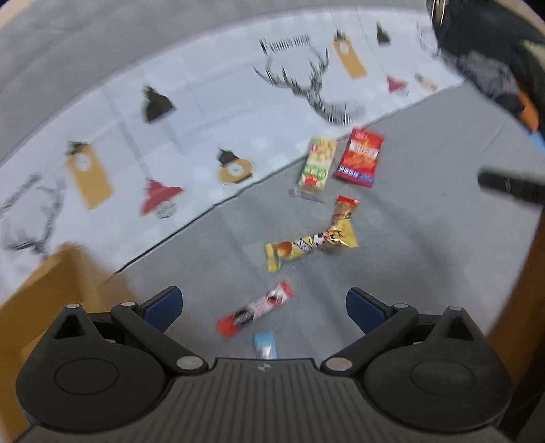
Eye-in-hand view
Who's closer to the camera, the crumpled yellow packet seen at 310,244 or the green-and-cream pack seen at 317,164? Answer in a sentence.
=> Of the two, the crumpled yellow packet seen at 310,244 and the green-and-cream pack seen at 317,164, the one nearest the camera is the crumpled yellow packet.
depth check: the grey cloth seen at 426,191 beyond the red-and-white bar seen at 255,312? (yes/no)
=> yes
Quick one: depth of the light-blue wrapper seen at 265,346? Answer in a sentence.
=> The picture puts the light-blue wrapper seen at 265,346 at a depth of 27.9 cm.
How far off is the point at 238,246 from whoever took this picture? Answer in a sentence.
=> The camera is separated from the point at 238,246 by 35.0 cm.
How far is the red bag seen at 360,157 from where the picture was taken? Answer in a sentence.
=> The distance between the lens and the red bag seen at 360,157 is 40.5 cm.
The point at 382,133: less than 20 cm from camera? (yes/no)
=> no
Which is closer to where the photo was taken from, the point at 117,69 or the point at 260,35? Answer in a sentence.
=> Out of the point at 117,69 and the point at 260,35, closest to the camera is the point at 117,69.
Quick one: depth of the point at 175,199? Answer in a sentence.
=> From the lens, the point at 175,199 is about 39.0 cm away.
